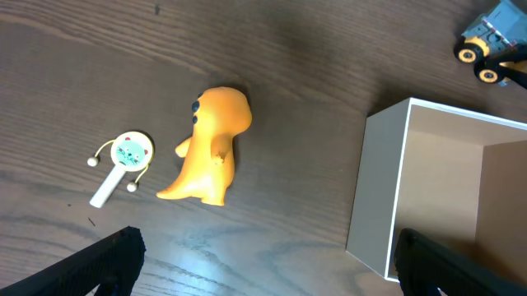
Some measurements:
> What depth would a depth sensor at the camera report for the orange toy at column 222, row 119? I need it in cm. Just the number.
30
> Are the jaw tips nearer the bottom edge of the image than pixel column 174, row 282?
no
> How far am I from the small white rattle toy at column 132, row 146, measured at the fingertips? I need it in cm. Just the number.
29
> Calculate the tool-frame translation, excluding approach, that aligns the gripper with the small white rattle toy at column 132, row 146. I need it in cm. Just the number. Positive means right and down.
-17, 7
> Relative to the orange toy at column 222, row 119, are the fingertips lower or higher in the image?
lower
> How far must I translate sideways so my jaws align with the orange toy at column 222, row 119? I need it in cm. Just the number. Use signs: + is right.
-5
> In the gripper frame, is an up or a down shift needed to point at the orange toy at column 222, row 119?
down
